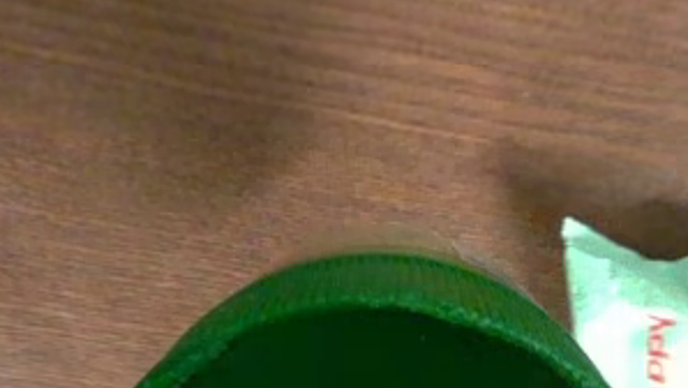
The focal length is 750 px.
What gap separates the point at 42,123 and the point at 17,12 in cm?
3.6

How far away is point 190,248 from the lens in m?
0.23

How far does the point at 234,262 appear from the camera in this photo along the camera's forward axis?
23.4 cm

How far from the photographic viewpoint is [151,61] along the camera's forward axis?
237 millimetres

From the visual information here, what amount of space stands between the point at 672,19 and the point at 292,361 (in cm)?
19.9

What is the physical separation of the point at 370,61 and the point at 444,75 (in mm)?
23

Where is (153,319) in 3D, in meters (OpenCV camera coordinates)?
(-0.058, 0.039, 0.235)

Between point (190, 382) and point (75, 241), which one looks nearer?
point (190, 382)

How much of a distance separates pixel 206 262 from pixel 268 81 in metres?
0.06

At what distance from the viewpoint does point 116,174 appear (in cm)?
23.6

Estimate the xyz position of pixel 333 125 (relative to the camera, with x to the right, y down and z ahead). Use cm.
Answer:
(-0.3, -2.1, 23.4)

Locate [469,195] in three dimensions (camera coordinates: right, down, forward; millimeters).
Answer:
(39, 0, 231)

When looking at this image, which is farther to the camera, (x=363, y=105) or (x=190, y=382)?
(x=363, y=105)

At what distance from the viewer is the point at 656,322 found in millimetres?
185

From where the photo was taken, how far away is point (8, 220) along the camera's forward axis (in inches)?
9.34

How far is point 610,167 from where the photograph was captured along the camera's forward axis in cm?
23.0

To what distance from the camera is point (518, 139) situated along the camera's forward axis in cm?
23.1

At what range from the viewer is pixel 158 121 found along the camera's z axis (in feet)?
0.77

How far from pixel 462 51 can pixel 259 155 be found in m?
0.07

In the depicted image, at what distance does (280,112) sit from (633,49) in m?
0.11
